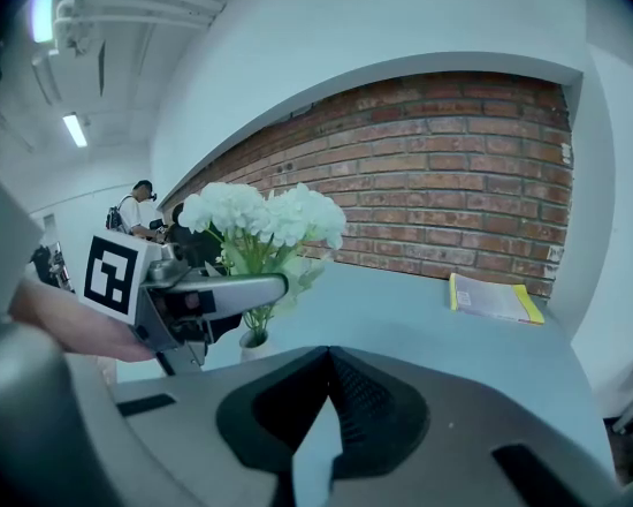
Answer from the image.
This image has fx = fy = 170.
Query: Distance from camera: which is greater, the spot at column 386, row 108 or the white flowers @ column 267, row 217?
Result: spot at column 386, row 108
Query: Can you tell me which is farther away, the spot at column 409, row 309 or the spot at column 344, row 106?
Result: spot at column 344, row 106
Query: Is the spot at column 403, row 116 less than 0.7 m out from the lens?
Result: Yes.
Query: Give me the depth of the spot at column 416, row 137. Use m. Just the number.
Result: 0.445
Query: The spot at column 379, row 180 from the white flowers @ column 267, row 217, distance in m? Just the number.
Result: 0.538
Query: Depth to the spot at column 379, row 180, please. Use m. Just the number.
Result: 0.560
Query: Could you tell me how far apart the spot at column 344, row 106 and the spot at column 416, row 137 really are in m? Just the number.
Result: 0.299
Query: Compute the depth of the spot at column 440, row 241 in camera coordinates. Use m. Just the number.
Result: 0.486
